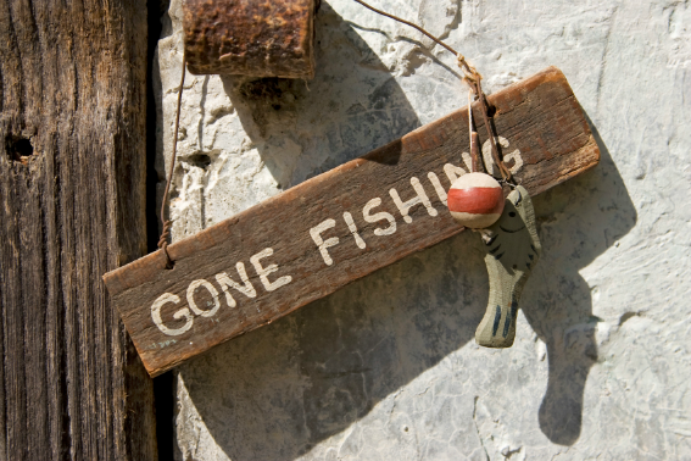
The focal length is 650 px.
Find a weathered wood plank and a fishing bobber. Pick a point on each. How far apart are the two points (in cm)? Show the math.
Weathered wood plank: at (339, 226), depth ≈ 32.8 cm
Fishing bobber: at (475, 200), depth ≈ 30.1 cm
Difference in the image plane ≈ 6.4 cm
Depth difference = 32.8 - 30.1 = 2.7 cm
Straight-line distance = sqrt(difference in the image plane^2 + depth difference^2) = sqrt(6.4^2 + 2.7^2) = 6.9 cm
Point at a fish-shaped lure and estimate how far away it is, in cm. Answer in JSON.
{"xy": [508, 267], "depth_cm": 32.0}
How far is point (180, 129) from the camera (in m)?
0.356
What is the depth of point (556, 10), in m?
0.341
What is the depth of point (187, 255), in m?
0.330
